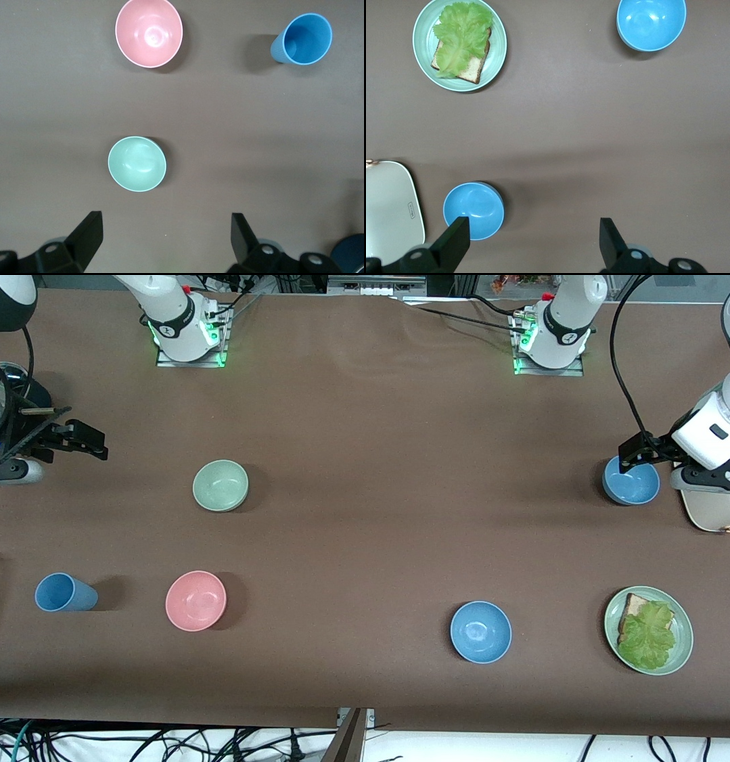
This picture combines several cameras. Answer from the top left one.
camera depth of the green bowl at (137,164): 56 cm
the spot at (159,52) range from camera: 48 cm
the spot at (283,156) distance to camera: 53 cm
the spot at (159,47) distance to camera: 48 cm
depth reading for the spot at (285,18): 46 cm
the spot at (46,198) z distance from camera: 60 cm
